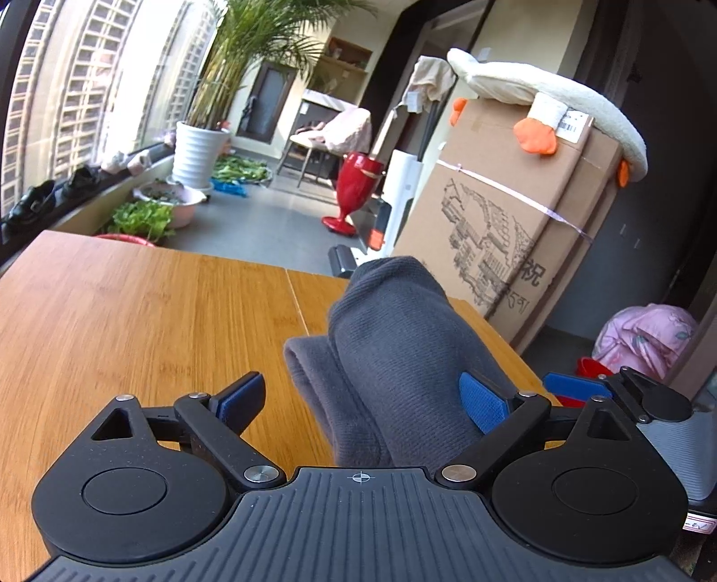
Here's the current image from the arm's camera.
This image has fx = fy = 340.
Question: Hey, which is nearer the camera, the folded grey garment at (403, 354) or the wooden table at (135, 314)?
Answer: the folded grey garment

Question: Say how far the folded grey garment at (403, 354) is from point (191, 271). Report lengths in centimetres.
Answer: roughly 21 centimetres

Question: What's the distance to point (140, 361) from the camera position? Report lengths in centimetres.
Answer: roughly 16 centimetres

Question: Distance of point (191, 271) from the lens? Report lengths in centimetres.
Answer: roughly 26 centimetres

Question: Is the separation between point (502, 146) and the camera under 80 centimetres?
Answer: yes

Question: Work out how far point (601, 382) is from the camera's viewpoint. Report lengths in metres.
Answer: roughly 0.18 metres

